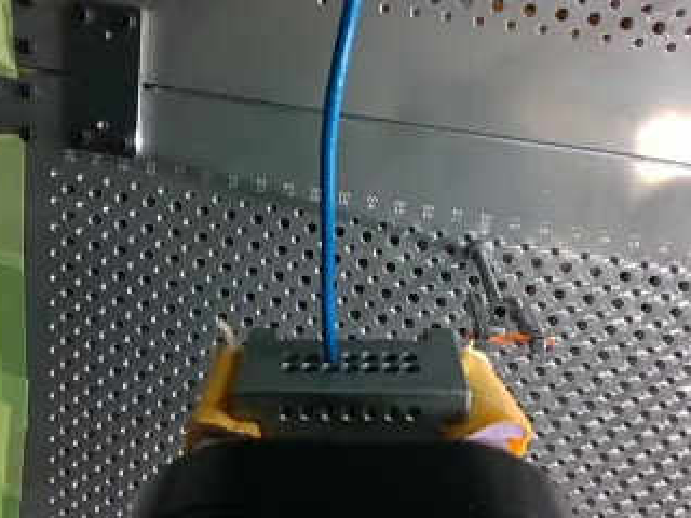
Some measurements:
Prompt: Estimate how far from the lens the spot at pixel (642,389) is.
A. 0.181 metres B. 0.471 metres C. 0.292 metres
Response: B

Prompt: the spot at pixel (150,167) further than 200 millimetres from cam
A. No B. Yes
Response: B

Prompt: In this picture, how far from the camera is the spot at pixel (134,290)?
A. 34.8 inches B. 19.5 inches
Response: B

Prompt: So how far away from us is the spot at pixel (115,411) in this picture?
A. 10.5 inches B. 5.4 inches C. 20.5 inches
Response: C

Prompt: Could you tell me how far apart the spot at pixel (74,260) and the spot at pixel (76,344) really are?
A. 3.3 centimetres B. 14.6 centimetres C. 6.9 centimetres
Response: C

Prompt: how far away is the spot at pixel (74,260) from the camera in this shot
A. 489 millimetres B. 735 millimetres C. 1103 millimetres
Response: A

